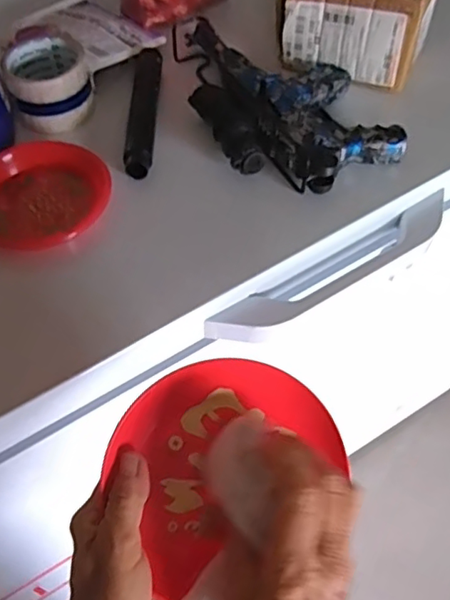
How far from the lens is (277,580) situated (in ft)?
0.86

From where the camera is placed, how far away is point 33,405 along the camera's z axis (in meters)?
0.45

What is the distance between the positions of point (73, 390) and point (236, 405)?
0.18 meters

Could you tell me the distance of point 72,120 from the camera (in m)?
0.65

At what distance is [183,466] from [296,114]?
1.297 ft

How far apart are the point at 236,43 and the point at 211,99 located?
770 mm

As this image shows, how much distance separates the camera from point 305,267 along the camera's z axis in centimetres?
55.6

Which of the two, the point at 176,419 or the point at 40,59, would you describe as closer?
the point at 176,419

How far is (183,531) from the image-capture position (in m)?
0.33

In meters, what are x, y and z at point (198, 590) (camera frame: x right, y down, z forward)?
(-0.015, 0.168, 0.312)

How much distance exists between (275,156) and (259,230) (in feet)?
0.24

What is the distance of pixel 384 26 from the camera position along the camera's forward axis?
62.4 centimetres

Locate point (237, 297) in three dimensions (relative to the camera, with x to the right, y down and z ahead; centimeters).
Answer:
(1.1, -0.1, 52.6)

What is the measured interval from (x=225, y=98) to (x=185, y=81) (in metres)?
0.10

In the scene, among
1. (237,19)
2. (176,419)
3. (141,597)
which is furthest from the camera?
(237,19)

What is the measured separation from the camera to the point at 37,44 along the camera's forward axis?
65.0 centimetres

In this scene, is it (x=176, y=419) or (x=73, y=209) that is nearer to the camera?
(x=176, y=419)

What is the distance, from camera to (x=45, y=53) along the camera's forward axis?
2.155 feet

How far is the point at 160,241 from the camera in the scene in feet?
1.93

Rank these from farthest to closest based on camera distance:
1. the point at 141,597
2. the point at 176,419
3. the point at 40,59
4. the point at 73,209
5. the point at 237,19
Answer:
1. the point at 237,19
2. the point at 40,59
3. the point at 73,209
4. the point at 176,419
5. the point at 141,597

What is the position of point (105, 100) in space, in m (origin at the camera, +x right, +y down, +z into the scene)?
(-0.141, -0.231, 0.688)

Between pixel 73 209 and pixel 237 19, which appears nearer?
pixel 73 209

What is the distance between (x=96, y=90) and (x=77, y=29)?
9.5 cm
